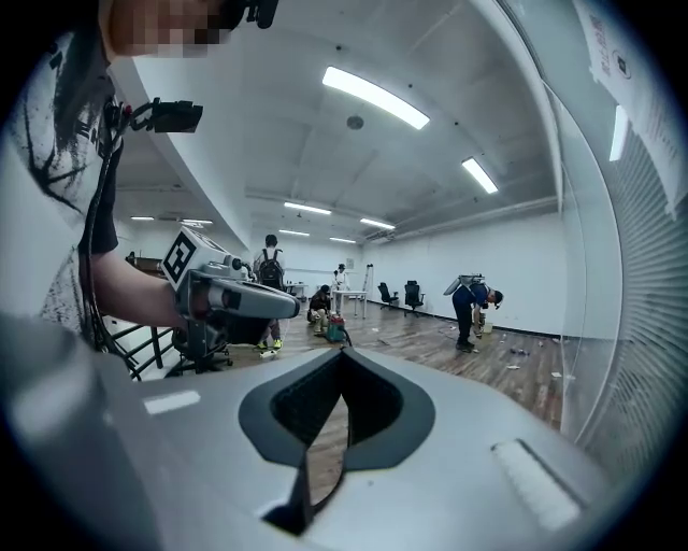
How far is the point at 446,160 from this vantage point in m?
2.892

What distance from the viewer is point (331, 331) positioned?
2703 mm

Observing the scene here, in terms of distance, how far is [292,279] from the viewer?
6.235m

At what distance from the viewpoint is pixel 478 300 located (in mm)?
2089

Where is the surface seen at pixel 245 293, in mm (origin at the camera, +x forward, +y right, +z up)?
(154, -105, -25)

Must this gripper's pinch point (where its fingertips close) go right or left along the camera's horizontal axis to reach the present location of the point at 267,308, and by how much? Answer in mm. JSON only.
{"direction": "left", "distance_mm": 76}

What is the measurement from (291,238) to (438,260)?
5.430m

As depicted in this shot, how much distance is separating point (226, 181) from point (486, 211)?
18.880 feet

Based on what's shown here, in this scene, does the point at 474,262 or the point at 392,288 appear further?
the point at 392,288

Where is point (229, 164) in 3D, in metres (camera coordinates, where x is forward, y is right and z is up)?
(2.388, -2.211, 2.015)

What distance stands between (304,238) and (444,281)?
17.566 ft

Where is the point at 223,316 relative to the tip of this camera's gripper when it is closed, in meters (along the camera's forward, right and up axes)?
(0.060, -0.142, -0.006)

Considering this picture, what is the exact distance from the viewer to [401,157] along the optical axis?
3.076m

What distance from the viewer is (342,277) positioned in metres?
4.760

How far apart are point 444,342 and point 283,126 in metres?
5.034

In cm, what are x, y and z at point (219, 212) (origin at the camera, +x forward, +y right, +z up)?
(247.1, -231.5, 104.9)

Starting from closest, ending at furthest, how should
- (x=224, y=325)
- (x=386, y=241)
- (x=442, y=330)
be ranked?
(x=224, y=325) < (x=442, y=330) < (x=386, y=241)

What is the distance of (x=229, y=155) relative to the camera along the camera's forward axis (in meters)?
2.250

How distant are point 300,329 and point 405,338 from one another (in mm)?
2111

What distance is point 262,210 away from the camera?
5252mm

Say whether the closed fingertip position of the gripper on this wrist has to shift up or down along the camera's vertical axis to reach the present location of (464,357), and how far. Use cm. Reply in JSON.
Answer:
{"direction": "down", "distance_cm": 129.0}

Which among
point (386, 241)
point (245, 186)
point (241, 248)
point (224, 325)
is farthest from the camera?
point (386, 241)

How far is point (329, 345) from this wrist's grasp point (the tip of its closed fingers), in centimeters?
265.8

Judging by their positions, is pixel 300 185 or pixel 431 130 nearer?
pixel 431 130

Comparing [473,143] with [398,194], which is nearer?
[473,143]

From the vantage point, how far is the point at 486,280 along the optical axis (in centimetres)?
334.4

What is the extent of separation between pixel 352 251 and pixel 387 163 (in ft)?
14.159
